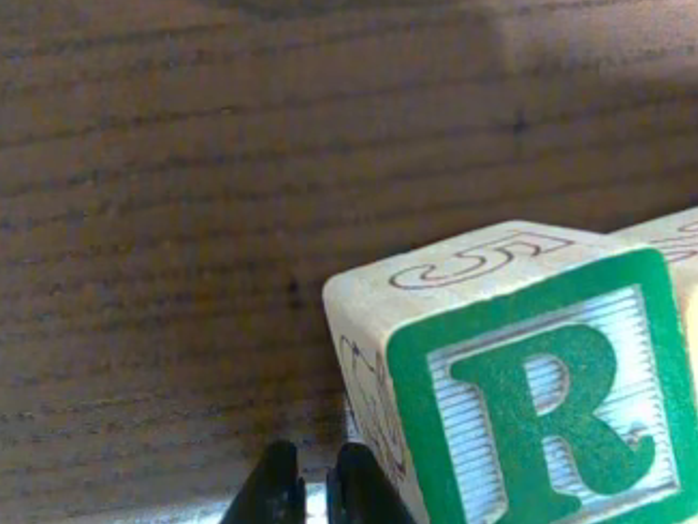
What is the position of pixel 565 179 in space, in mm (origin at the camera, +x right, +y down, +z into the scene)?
(31, -12, 100)

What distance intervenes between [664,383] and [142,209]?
64 millimetres

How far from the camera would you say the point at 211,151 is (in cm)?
8.8

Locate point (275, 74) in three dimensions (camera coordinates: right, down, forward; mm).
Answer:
(-9, -24, 88)

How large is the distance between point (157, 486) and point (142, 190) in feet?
0.13

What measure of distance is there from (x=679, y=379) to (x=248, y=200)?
0.178ft

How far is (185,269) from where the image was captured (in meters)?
0.09

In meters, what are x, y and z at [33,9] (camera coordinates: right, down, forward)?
(-0.037, -0.030, 0.080)

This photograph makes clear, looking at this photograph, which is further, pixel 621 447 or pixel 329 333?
pixel 329 333

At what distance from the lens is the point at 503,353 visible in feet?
0.24

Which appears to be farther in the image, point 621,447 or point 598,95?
point 598,95

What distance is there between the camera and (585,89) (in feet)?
0.32

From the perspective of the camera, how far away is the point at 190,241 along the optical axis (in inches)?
3.53

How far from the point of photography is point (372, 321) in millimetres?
75

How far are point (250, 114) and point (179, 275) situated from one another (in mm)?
23

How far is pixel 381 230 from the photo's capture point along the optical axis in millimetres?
95

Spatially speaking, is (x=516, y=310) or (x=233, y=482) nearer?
(x=516, y=310)

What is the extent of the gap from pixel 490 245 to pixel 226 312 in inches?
1.40

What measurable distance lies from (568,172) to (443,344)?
4.2cm

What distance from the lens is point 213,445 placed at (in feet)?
0.32

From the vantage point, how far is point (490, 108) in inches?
3.75
